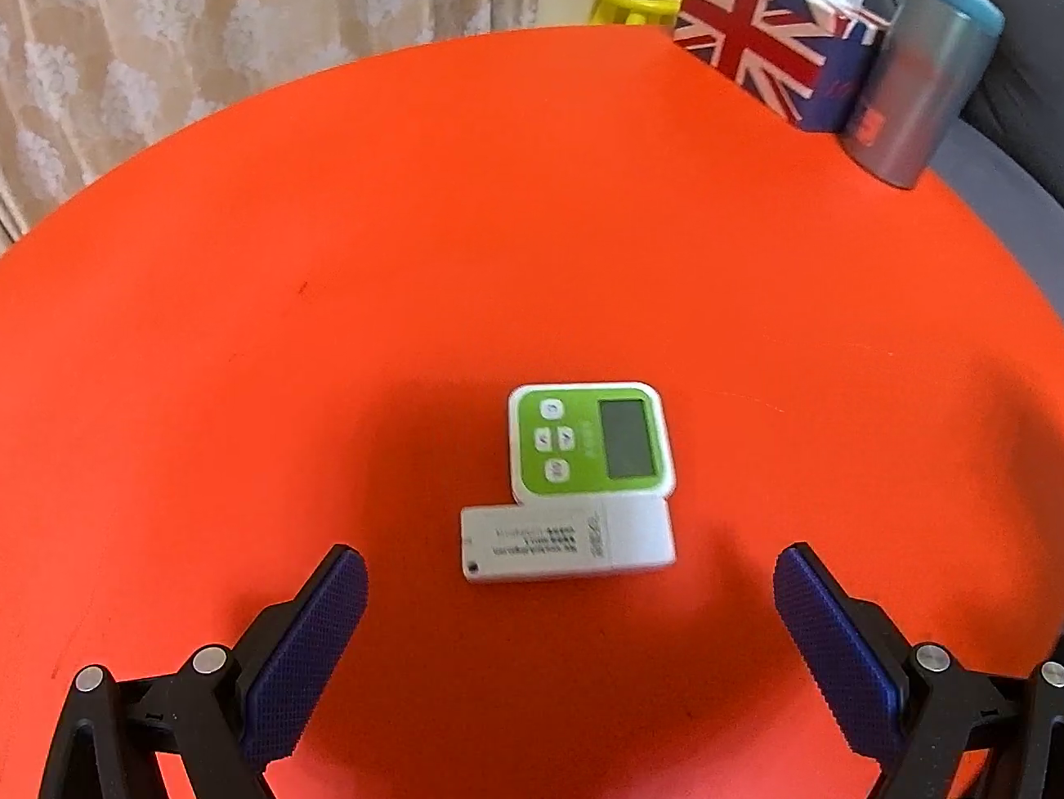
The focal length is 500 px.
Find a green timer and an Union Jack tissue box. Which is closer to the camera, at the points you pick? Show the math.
Green timer: pixel (576, 437), depth ≈ 14.8 cm
Union Jack tissue box: pixel (799, 53), depth ≈ 24.3 cm
Comparison: 14.8 < 24.3
Closer: green timer
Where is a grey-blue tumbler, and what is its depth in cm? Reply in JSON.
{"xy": [899, 123], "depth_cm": 23.1}
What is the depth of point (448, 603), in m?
0.128
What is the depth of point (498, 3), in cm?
88.1
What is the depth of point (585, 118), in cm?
25.2
